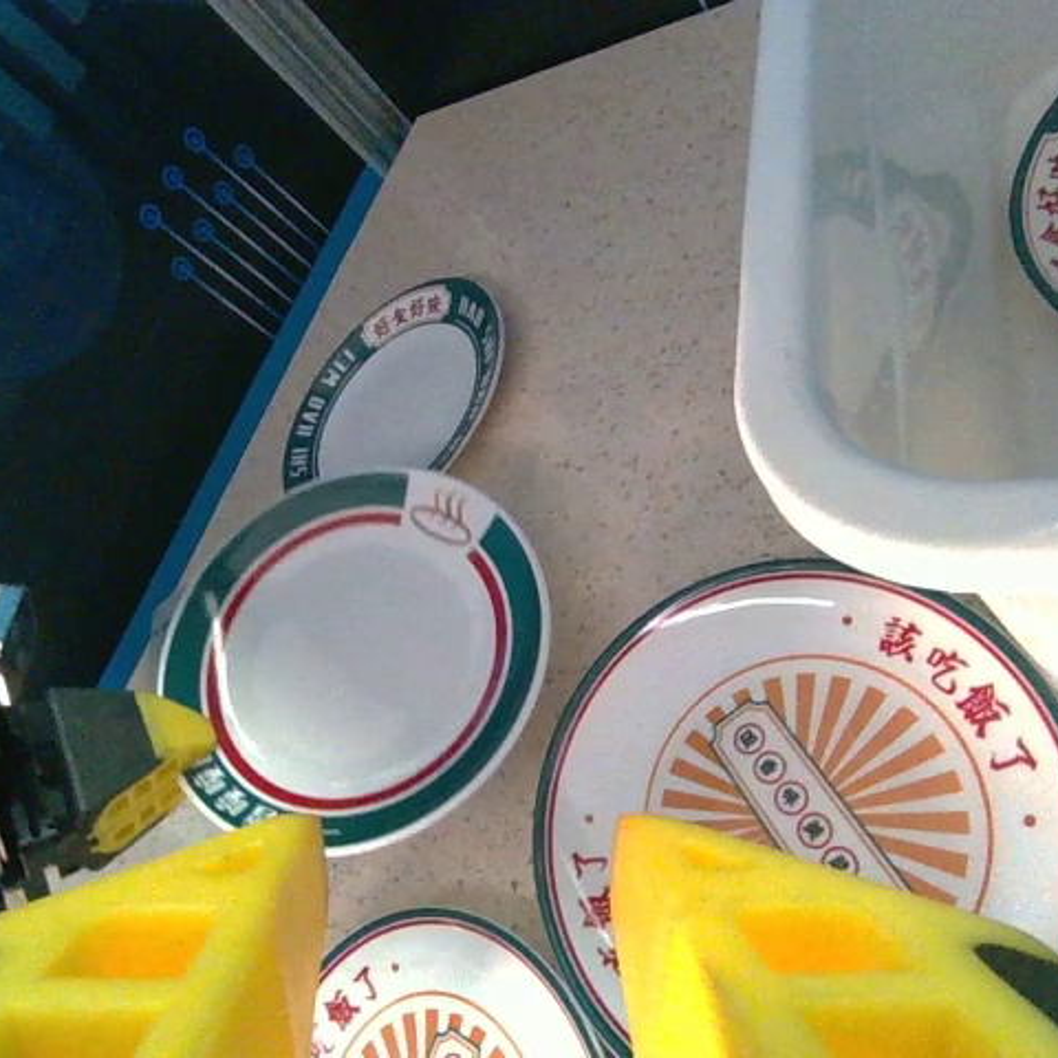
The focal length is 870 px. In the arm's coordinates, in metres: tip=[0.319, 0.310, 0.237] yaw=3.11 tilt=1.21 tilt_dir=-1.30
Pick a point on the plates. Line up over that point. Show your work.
Plates: at (364, 662)
Going straight down, the gripper lands at: (969, 1046)
Gap right in the image ~ -0.212 m
Gap up in the image ~ 0.177 m
Image right, in the arm's axes = (cos(yaw), sin(yaw)) = (cos(3.11), sin(3.11)) = (-1.000, 0.032)
Image up, in the arm's axes = (-sin(yaw), cos(yaw)) = (-0.032, -1.000)
Move = gap right * image right + gap up * image up = -0.212 * (-1.000, 0.032) + 0.177 * (-0.032, -1.000) = (0.206, -0.184) m
Target = tip + move = (0.319, 0.310) + (0.206, -0.184) = (0.525, 0.126) m
Length of the move = sqrt(0.206**2 + (-0.184)**2) = 0.276 m
Lined up before moving (within 0.02 m)? 0.276 >= 0.02, so no
